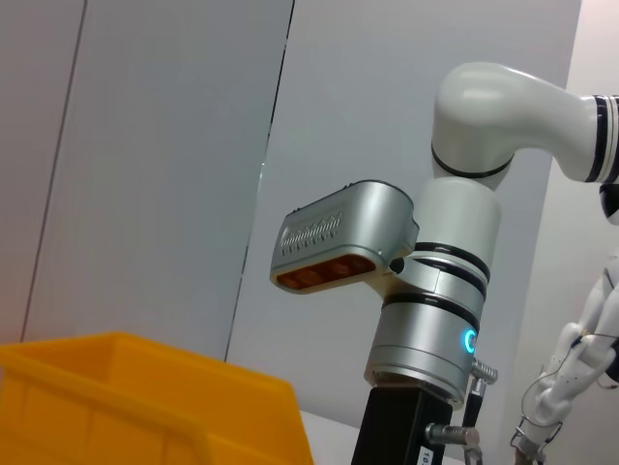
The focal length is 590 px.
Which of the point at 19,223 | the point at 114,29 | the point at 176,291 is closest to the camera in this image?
the point at 19,223

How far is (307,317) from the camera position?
857 millimetres

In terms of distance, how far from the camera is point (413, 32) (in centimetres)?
83.8

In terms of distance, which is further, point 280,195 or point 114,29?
point 280,195

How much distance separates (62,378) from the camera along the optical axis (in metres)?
0.406

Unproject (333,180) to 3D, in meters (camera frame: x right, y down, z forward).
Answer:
(0.044, -0.080, 0.860)

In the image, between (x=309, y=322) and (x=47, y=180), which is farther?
(x=309, y=322)

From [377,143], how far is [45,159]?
0.475 m

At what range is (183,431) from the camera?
0.369 m

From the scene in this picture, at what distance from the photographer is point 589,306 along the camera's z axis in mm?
1998

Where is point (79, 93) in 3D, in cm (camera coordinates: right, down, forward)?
(-19.7, -12.6, 52.6)

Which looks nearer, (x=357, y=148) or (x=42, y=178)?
(x=42, y=178)

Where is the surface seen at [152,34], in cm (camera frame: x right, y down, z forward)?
(-15.3, -20.5, 60.6)

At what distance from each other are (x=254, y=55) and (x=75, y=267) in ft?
1.330

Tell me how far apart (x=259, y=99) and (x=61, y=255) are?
40.7 cm

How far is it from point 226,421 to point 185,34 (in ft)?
1.368

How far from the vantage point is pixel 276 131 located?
888mm

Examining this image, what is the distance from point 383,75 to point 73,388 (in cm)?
61.8

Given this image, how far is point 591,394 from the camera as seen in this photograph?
2.369m

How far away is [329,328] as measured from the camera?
33.33 inches

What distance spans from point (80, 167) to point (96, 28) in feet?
0.408

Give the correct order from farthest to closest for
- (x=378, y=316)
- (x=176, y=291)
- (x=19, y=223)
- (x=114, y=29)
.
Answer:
(x=378, y=316)
(x=176, y=291)
(x=114, y=29)
(x=19, y=223)

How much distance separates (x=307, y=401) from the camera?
0.847 metres
